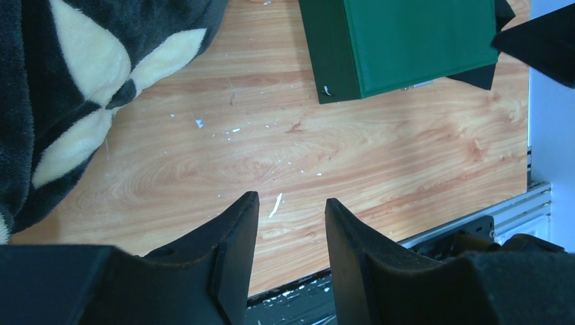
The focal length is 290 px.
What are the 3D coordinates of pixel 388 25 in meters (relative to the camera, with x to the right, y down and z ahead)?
(0.100, -0.146, 0.303)

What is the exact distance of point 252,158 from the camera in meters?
0.353

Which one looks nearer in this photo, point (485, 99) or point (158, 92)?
point (158, 92)

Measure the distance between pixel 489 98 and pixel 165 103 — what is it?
53.4cm

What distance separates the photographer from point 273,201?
37.0 cm

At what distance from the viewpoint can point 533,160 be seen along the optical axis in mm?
662

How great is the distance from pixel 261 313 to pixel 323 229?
138mm

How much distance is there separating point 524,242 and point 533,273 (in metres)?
0.499

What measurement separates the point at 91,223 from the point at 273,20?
29.6 centimetres

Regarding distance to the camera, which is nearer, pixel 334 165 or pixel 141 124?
pixel 141 124

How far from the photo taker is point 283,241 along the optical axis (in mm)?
384

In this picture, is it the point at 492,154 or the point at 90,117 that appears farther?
the point at 492,154

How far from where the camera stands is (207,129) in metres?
0.328

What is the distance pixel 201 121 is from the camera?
1.063ft

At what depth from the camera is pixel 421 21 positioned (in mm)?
319

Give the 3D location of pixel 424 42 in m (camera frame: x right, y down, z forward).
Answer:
(0.147, -0.137, 0.325)

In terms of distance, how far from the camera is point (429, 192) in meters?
0.485
